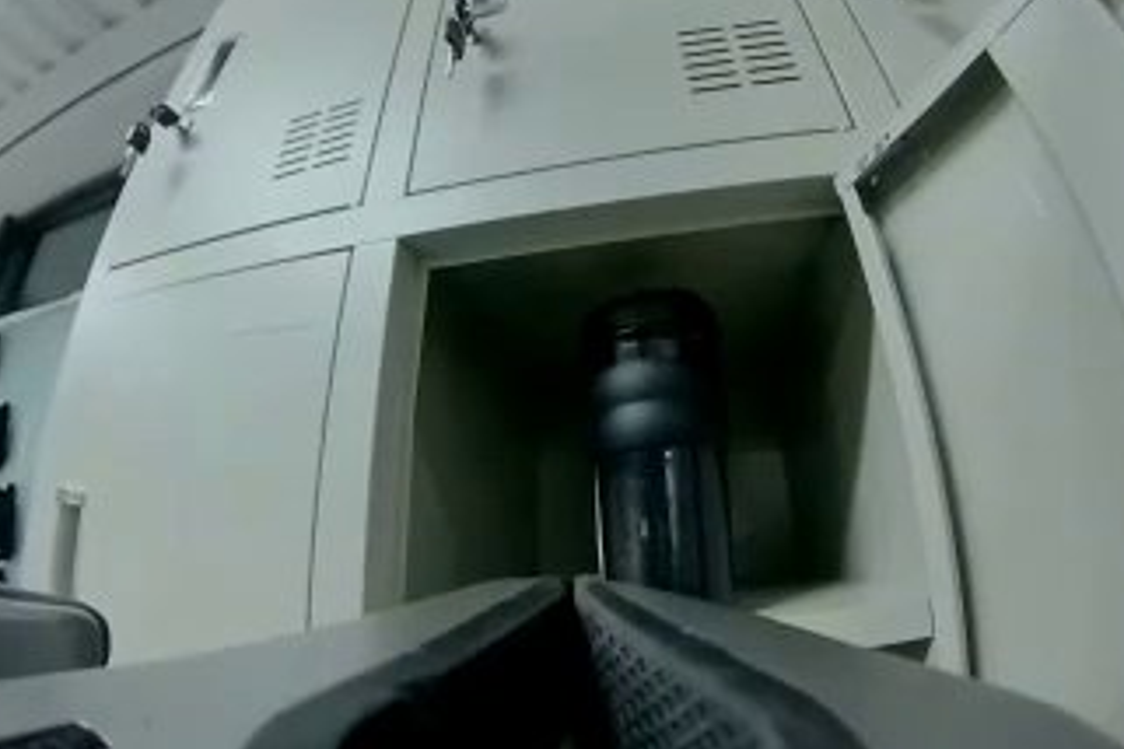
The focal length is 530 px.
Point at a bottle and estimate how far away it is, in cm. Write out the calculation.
Location: (660, 446)
Opposite edges: (594, 453), (726, 443)
Apparent span = √((726 − 594)² + (453 − 443)²) = 132 px
Physical span ≈ 8.0 cm
Depth = focal length × physical span / apparent span = 530 × 8.0 / 132 = 32.1 cm
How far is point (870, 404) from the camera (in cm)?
29.6
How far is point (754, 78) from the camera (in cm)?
29.4
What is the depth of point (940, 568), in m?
0.178
